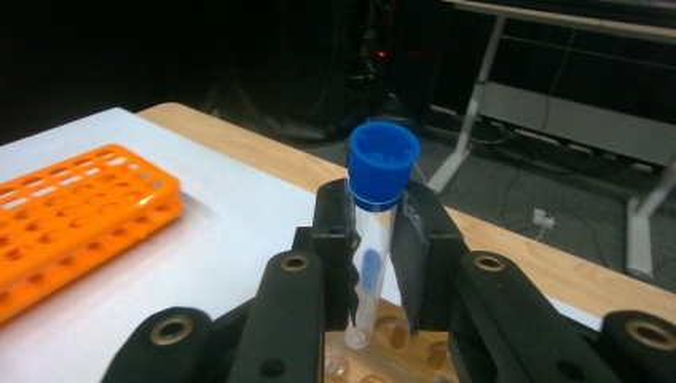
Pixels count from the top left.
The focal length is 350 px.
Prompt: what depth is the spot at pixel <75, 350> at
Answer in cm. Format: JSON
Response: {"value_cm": 25.3}

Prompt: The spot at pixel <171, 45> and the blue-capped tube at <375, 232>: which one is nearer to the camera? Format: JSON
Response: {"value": "blue-capped tube at <375, 232>"}

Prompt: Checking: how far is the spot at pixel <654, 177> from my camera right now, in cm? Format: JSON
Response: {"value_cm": 169.2}

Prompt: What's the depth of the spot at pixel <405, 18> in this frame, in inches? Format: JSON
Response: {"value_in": 72.2}

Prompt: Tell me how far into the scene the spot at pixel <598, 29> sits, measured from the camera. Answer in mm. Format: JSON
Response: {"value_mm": 869}

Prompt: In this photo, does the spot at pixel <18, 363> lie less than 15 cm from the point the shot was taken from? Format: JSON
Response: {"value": false}

